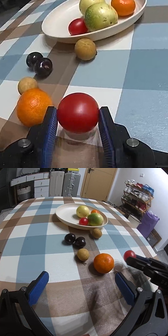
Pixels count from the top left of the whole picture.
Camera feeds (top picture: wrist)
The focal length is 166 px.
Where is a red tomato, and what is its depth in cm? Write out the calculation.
Position in the image: (78, 112)
Edge pixels: (78, 92), (78, 133)
Apparent size = 133 - 92 = 41 px
Physical size ≈ 3.0 cm
Distance from the camera = focal length · physical size / apparent size = 166 · 3.0 / 41 = 12.1 cm
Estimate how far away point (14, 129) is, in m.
0.18
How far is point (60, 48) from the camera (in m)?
0.27
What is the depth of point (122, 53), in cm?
20.7
